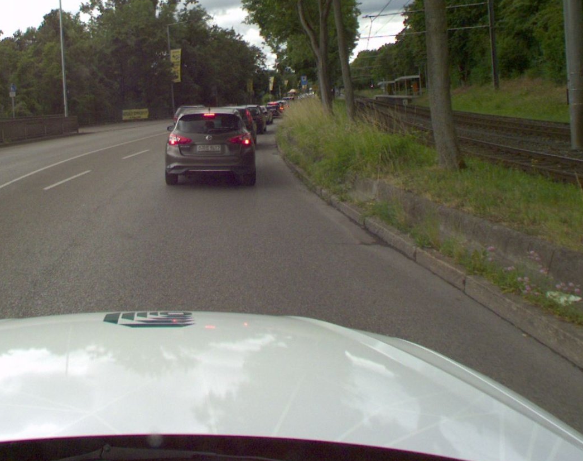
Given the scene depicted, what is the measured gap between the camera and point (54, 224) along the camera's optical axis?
6835 mm

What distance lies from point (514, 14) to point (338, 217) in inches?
1521

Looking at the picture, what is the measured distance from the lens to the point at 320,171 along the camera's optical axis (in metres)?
10.2

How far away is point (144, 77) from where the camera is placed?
53.1 metres

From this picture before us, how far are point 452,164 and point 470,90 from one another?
152 feet

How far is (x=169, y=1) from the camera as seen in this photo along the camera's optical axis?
71.3 metres

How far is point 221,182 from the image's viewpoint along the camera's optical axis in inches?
426

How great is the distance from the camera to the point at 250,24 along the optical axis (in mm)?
32536

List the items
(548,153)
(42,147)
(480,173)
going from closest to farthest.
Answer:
1. (480,173)
2. (548,153)
3. (42,147)

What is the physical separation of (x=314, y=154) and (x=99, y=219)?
5904mm

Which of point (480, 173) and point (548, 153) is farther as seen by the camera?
point (548, 153)

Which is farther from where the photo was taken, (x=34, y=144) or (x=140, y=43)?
(x=140, y=43)

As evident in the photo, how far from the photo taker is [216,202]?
8792mm

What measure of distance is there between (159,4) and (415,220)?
74229mm

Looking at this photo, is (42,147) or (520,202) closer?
(520,202)

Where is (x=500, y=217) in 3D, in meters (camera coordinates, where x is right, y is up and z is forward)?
(1.88, 0.18, 6.03)

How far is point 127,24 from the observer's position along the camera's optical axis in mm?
57353

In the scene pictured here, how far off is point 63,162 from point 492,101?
31821 millimetres

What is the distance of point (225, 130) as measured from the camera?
1018cm

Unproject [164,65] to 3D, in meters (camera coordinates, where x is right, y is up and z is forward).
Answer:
(-12.92, 16.45, 53.48)

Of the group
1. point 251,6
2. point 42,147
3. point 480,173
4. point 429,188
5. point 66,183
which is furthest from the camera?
point 251,6

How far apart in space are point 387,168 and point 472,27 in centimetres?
4847

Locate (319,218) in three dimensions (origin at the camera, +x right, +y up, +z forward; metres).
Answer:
(0.30, 0.17, 7.75)
